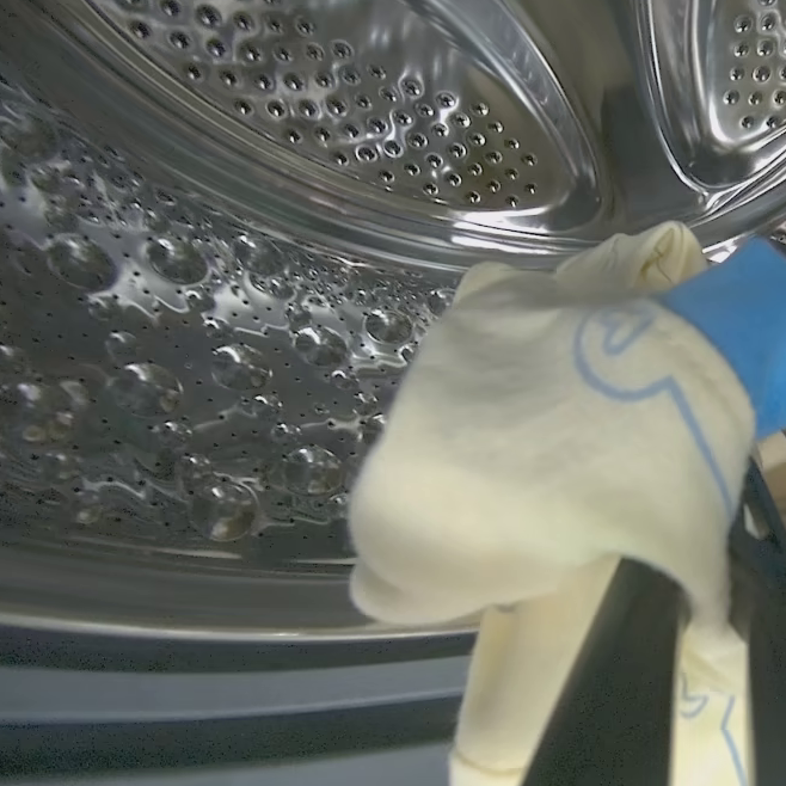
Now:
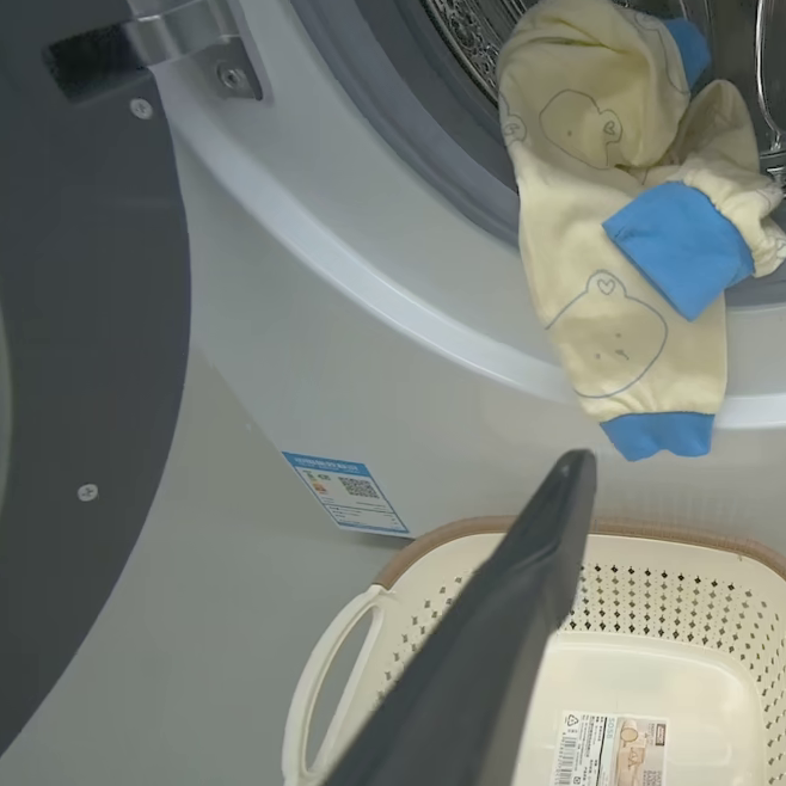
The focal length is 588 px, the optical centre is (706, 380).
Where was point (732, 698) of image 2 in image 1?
out of view
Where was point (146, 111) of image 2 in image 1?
out of view
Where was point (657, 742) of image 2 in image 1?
out of view
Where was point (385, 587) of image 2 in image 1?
out of view
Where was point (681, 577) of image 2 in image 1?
out of view
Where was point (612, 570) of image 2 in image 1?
out of view
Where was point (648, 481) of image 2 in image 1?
out of view
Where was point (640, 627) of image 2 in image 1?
out of view
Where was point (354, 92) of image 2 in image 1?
out of view
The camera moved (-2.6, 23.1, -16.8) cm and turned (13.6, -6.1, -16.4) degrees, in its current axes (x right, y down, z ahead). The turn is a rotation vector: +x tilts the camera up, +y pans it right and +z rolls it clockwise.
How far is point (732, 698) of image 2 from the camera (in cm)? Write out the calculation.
Match in image 1: out of view, so can't triangulate
Depth ~ 42.4 cm
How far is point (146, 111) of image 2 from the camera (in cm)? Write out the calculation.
Match in image 1: out of view, so can't triangulate
Depth ~ 19.6 cm
